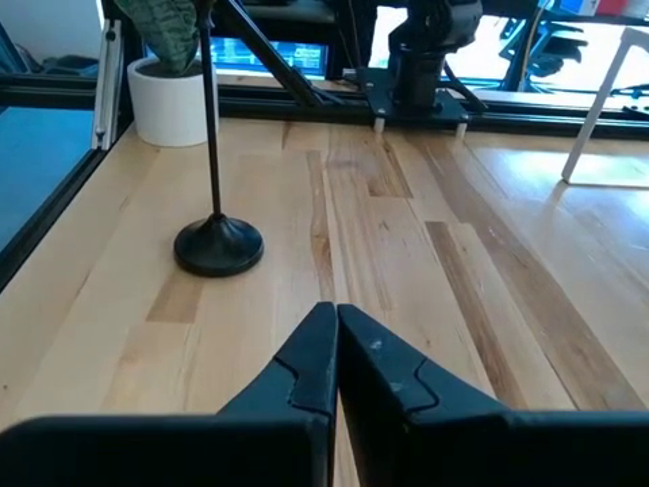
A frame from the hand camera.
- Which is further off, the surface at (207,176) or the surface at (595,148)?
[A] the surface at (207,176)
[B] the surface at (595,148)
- B
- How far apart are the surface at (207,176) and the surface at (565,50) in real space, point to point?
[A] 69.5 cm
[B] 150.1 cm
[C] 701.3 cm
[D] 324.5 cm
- D
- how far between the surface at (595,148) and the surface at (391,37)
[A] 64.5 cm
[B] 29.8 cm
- B
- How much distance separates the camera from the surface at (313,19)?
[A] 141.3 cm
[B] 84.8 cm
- B
